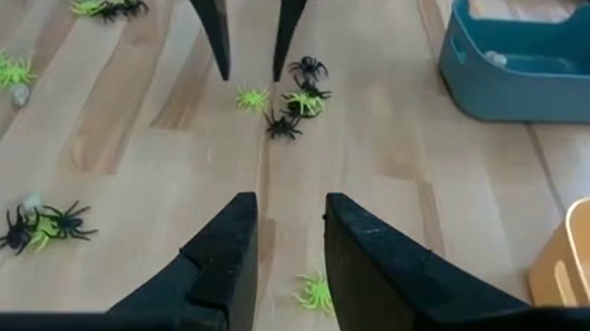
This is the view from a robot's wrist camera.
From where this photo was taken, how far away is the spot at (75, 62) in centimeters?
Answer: about 36.1 cm
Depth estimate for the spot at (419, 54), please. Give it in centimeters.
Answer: about 43.1 cm
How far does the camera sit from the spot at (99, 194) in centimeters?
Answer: about 29.0 cm
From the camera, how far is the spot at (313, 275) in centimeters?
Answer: about 27.9 cm
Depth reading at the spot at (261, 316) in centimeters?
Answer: about 25.9 cm
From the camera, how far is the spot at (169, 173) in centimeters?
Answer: about 30.8 cm
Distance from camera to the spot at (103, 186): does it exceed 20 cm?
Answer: yep
